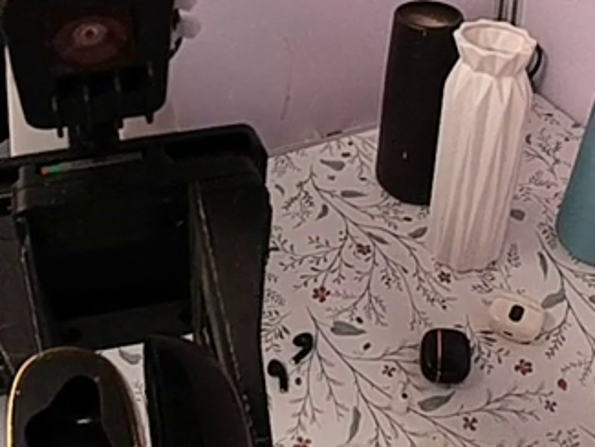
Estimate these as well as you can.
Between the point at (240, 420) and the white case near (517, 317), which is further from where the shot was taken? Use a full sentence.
Looking at the white case near (517, 317) and the point at (240, 420), the one further back is the white case near (517, 317).
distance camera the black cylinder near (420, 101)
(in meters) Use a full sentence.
The black cylinder near (420, 101) lies at roughly 0.613 meters from the camera.
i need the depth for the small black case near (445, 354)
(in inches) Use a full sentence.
In camera coordinates, the small black case near (445, 354) has a depth of 20.5 inches.
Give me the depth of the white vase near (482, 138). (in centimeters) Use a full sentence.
The depth of the white vase near (482, 138) is 51.6 centimeters.
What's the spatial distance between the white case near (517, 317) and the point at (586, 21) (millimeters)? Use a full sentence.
The direct distance between the white case near (517, 317) and the point at (586, 21) works out to 432 millimeters.
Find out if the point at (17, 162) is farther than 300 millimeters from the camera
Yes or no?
No
